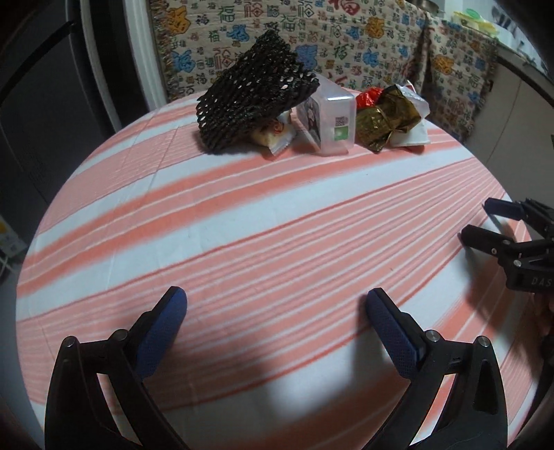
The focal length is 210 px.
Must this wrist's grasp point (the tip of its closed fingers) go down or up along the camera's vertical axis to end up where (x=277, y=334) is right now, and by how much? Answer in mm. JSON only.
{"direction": "down", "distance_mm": 21}

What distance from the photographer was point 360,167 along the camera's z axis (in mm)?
188

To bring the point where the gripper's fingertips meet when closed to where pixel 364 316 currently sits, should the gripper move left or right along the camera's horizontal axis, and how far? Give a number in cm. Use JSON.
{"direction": "right", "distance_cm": 5.2}

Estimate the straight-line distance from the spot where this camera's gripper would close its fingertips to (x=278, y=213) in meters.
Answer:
0.053

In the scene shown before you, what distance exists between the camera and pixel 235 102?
174mm

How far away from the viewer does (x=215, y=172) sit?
181mm

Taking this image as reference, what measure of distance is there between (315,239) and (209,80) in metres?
0.626

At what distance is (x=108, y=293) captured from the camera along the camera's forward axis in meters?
0.114

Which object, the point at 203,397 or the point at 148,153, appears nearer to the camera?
the point at 203,397

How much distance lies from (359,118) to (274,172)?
11.1 cm

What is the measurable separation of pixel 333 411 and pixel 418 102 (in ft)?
0.863

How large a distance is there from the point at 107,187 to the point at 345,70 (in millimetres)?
776

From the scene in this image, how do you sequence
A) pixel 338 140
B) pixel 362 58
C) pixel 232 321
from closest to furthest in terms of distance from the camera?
pixel 232 321, pixel 338 140, pixel 362 58

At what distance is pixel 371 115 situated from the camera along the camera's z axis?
0.180 metres

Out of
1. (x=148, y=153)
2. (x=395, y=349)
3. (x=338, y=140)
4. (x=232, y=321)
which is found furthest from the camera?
(x=148, y=153)

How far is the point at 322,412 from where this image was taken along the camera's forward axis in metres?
0.079

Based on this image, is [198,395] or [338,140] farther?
[338,140]

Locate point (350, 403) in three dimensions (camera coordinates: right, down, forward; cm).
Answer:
(4.0, 9.2, 8.1)

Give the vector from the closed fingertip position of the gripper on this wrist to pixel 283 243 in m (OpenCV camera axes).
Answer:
(0.005, -0.026, 0.009)

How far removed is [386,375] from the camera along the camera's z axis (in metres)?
0.089

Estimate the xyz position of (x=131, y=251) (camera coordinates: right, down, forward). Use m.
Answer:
(-0.107, 0.015, 0.134)

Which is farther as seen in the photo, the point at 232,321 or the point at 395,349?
the point at 232,321

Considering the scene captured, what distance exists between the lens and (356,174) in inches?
7.17

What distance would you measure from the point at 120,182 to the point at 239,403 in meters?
0.225

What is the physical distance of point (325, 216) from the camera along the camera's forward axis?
0.153 metres

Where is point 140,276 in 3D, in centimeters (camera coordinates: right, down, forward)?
(-9.1, 3.1, 12.3)

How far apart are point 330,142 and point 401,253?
0.381 ft
